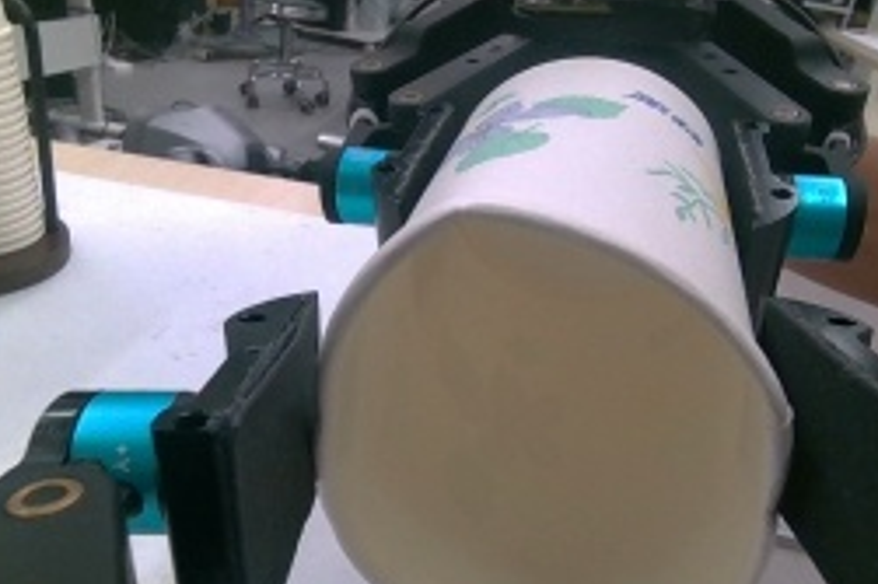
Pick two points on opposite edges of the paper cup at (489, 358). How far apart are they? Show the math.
Physical size: about 4.9 cm
Edges: (323, 358), (764, 358)
Size in pixels = 764 - 323 = 441 px
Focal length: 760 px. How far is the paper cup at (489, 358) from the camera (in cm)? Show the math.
Depth = focal length * physical size / size in pixels = 760 * 4.9 / 441 = 8.4 cm
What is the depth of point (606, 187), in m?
0.085
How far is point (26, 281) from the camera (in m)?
0.377
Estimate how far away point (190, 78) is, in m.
3.443
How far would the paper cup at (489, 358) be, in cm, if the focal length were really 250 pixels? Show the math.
Depth = focal length * physical size / size in pixels = 250 * 4.9 / 441 = 2.8 cm
